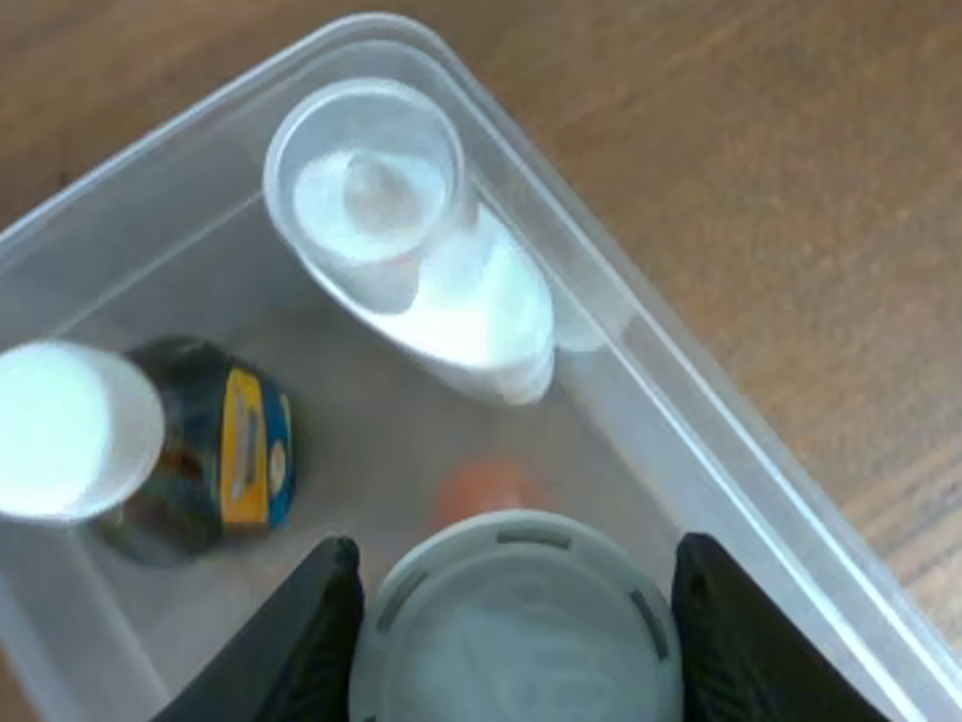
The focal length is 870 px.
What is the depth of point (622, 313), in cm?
26.9
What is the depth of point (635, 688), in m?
0.080
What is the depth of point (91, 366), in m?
0.153
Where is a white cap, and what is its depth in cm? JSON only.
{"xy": [59, 408], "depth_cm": 14.9}
